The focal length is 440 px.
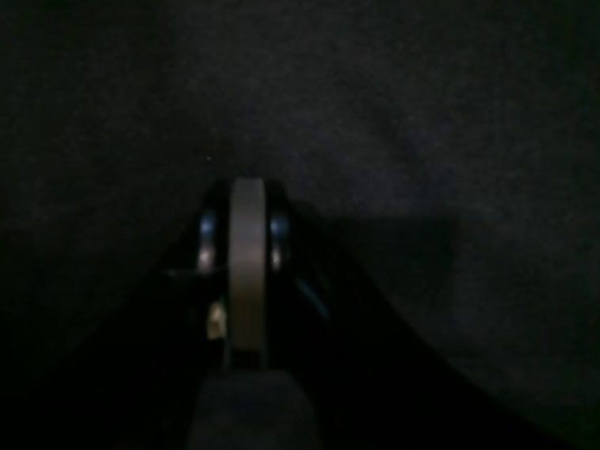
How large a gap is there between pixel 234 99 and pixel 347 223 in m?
0.056

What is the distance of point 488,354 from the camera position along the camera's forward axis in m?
0.157

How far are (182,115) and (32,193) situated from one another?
0.217 feet

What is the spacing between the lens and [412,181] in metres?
0.146

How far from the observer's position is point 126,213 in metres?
0.153

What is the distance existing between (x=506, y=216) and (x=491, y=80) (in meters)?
0.042

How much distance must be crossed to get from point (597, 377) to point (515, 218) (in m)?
0.064

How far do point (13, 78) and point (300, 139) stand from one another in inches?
4.09

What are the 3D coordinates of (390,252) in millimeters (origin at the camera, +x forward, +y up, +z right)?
(151, -9, 30)

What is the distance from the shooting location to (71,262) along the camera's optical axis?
15.9 cm

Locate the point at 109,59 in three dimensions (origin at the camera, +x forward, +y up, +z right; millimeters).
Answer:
(143, 56, -64)

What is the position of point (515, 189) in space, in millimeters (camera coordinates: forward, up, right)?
(145, 11, 67)

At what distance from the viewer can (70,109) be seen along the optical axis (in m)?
0.147

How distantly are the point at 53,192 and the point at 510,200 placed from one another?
0.518ft

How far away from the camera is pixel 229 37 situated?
0.140 meters

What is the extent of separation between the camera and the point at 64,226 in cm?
15.6

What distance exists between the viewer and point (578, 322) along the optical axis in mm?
153

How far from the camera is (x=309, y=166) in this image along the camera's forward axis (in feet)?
0.480
